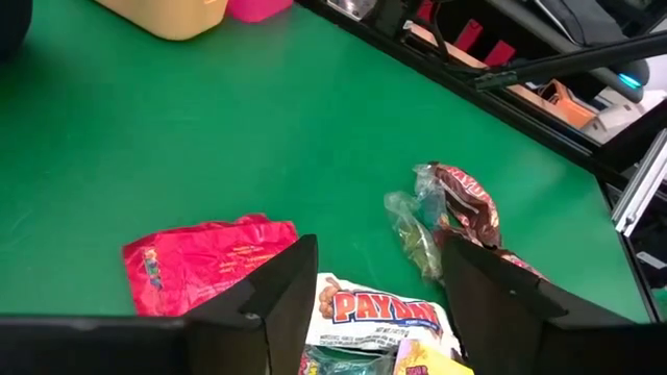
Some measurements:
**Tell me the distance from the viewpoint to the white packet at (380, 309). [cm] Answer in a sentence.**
From the lens, the white packet at (380, 309) is about 19 cm away.

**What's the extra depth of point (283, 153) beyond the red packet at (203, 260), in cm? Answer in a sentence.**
With the red packet at (203, 260) set to zero depth, point (283, 153) sits at 9 cm.

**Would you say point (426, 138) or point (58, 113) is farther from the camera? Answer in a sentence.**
Depth comparison of point (426, 138) and point (58, 113): the farther is point (426, 138).

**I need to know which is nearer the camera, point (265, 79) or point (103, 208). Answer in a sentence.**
Of point (265, 79) and point (103, 208), the one in front from the camera's view is point (103, 208).

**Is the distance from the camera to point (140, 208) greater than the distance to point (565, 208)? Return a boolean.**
false

